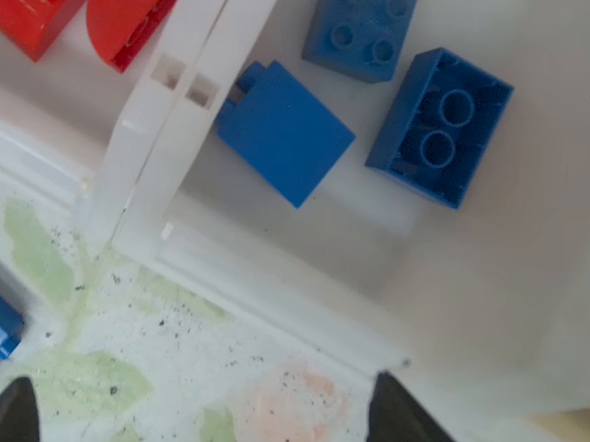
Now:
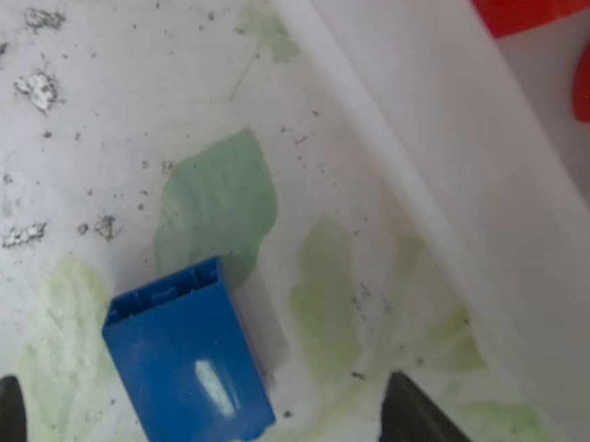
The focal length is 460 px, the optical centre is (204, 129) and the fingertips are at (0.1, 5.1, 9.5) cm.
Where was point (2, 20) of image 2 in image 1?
out of view
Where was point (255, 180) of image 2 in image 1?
out of view
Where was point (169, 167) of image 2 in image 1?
out of view
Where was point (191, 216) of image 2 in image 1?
out of view
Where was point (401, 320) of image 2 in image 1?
[88, 240]
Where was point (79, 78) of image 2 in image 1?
out of view
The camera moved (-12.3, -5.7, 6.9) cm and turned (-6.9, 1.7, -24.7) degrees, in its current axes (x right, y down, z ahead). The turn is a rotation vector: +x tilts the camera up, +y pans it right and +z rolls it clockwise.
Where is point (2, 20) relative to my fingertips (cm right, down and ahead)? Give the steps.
In image 1: out of view, so can't triangulate
Depth by eye ≈ 11.7 cm
Right of the camera ≈ -5.1 cm
Down from the camera ≈ -2.6 cm
From the fingertips = (right, down, depth) − fingertips = (-5.1, -2.6, 11.7) − (0.1, 5.1, 9.5) = (-5.2, -7.7, 2.2) cm
Is that point where the fingertips would close? no
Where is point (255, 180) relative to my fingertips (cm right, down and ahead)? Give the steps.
In image 1: out of view, so can't triangulate
Depth by eye ≈ 12.6 cm
Right of the camera = (x − centre x) × depth ÷ focal length = (255 − 204) × 12.6 ÷ 460 = 1.4 cm
Down from the camera = (y − centre y) × depth ÷ focal length = (180 − 129) × 12.6 ÷ 460 = 1.4 cm
From the fingertips = (right, down, depth) − fingertips = (1.4, 1.4, 12.6) − (0.1, 5.1, 9.5) = (1.3, -3.7, 3.1) cm
Is that point where the fingertips would close? no
